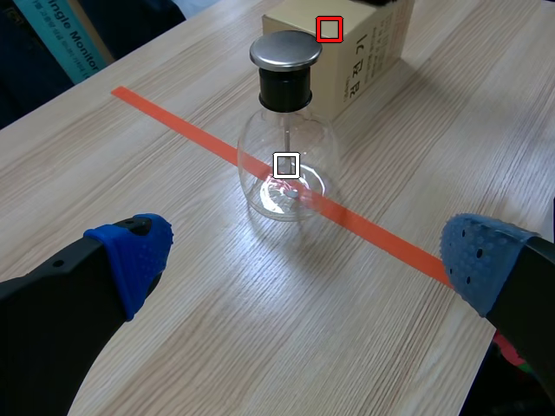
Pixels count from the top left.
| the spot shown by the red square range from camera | 331 mm |
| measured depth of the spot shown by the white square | 280 mm |
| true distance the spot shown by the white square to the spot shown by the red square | 157 mm |
